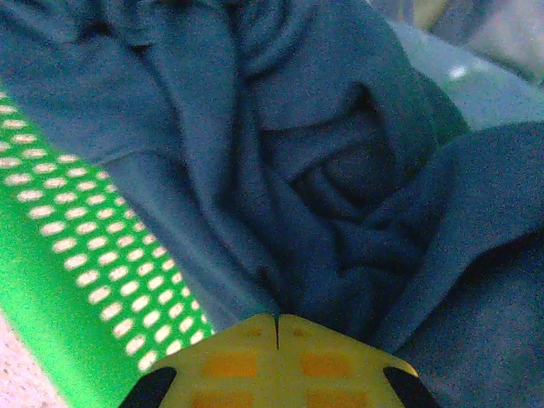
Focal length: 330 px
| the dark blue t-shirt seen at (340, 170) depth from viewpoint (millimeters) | 107 |
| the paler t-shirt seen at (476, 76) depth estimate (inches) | 5 |
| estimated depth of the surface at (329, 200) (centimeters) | 11 |
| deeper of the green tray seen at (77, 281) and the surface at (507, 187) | green tray seen at (77, 281) |
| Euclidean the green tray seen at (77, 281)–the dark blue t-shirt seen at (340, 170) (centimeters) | 10 |
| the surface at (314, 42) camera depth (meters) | 0.10 |
